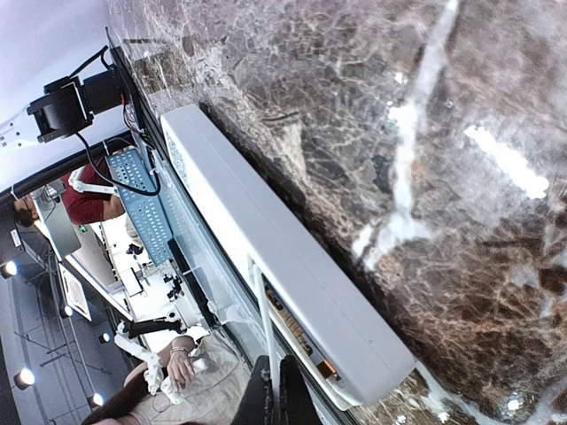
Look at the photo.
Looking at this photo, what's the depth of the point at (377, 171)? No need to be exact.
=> 6 cm.
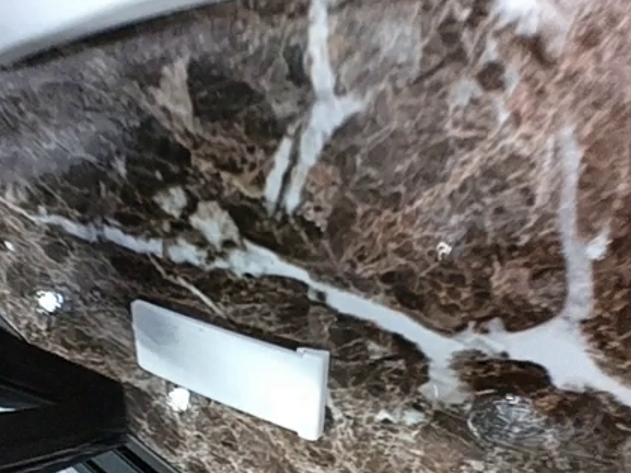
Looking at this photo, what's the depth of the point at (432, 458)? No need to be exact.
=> 12 cm.
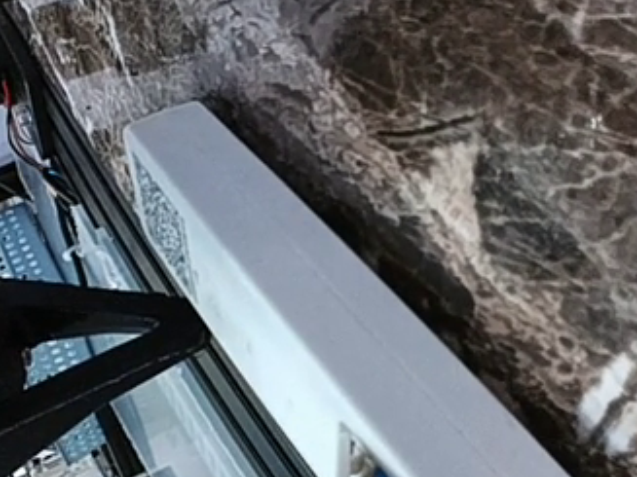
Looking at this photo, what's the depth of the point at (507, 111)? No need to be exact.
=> 8 cm.
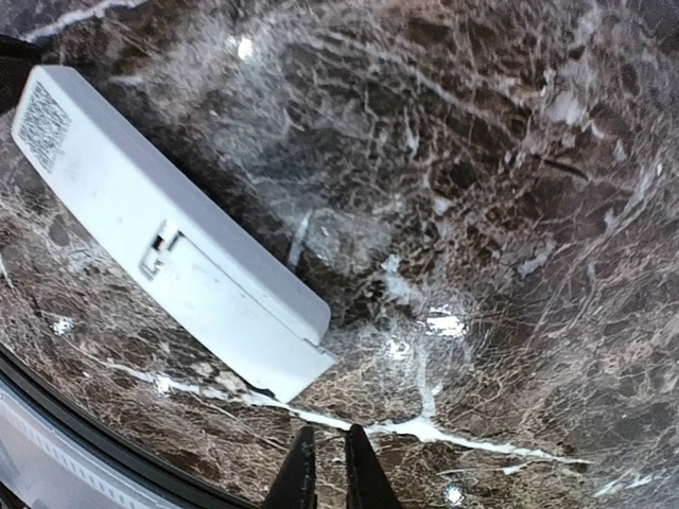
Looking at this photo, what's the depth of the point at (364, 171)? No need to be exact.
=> 11 cm.
